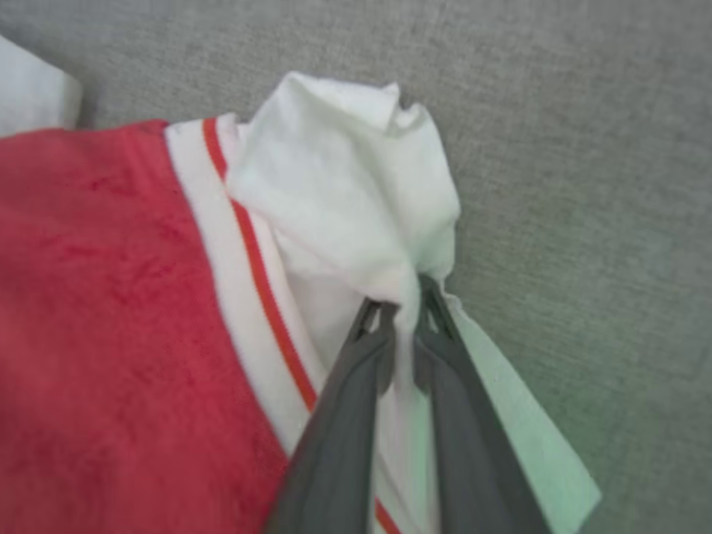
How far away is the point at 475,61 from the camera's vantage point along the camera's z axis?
0.088 metres

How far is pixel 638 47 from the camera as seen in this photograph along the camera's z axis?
80 mm

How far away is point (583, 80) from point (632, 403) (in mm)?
83

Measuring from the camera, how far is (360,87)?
0.089 meters

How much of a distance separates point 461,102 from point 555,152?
0.027 meters

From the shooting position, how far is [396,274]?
0.288 ft

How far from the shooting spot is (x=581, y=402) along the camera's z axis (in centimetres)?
8.9

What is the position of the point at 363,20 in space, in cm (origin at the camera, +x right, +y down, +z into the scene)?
(0.2, -6.5, 9.4)

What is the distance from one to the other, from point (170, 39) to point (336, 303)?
0.293ft

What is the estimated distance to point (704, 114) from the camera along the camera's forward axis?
0.253ft

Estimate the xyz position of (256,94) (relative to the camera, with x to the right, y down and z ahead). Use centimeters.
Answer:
(-2.7, -4.7, 10.2)

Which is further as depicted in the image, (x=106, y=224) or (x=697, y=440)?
(x=106, y=224)

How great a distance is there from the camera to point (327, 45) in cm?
9.7

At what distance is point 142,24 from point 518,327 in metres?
0.137

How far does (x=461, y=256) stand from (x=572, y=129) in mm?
42

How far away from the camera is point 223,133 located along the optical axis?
10.4cm

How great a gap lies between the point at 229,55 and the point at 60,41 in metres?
0.059

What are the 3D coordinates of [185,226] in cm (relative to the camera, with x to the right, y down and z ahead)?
(-4.9, -1.2, 11.1)

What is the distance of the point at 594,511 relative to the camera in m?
0.091

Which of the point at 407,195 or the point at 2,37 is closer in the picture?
the point at 407,195
